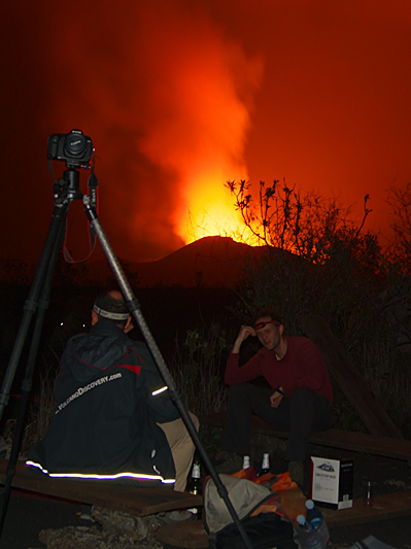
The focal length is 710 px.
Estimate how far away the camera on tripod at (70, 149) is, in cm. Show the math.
Edge pixels: (47, 149), (93, 149)
True span ≈ 22.0 cm
Span in pixels = 93 - 47 = 46 px
Depth = focal length * true span / span in pixels = 710 * 22.0 / 46 = 339.6 cm
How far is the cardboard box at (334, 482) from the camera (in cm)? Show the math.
Edge pixels: (332, 457), (332, 509)
True span ≈ 32.8 cm
Span in pixels = 509 - 457 = 52 px
Depth = focal length * true span / span in pixels = 710 * 32.8 / 52 = 447.8 cm
